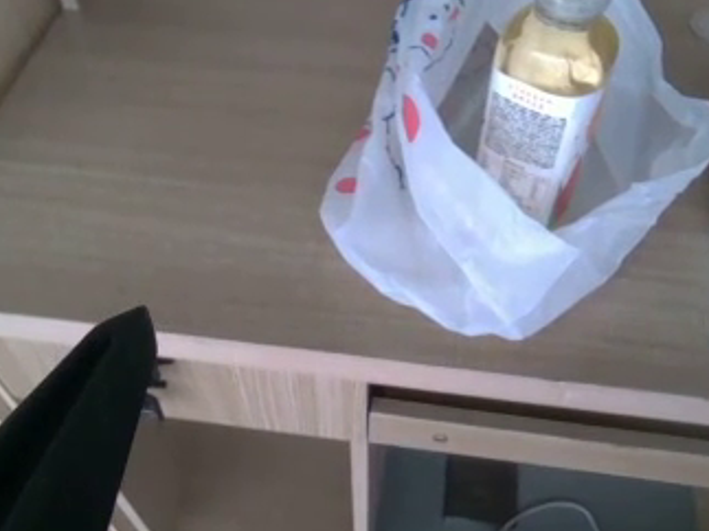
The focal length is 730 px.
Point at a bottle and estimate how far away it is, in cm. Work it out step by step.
Position in the image: (556, 49)
Edge pixels: (494, 66), (599, 96)
Span in pixels = sqrt((599 - 494)^2 + (96 - 66)^2) = 109 px
Actual span: about 5.7 cm
Depth = focal length * actual span / span in pixels = 730 * 5.7 / 109 = 38.2 cm
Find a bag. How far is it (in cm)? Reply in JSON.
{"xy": [435, 235], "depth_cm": 40.3}
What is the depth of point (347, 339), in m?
0.426
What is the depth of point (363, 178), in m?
0.433
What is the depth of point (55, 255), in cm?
46.2
